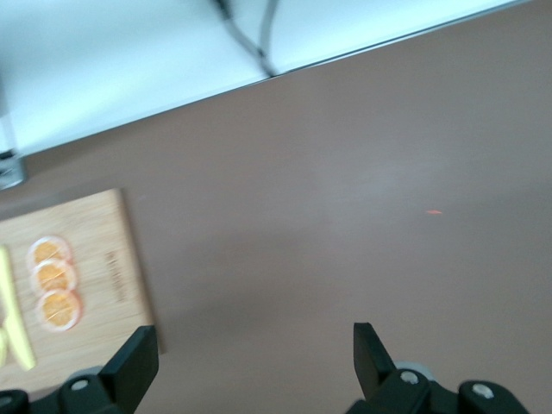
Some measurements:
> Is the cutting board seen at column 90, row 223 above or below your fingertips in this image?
In the image, the cutting board seen at column 90, row 223 is above the fingertips.
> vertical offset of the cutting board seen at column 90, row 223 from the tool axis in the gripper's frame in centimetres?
That's 0.2 centimeters up, gripper frame.
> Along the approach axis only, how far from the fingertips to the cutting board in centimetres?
Something like 31.2 centimeters.
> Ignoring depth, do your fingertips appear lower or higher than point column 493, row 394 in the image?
The fingertips are higher in the image.
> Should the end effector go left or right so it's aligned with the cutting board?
Left, I think.
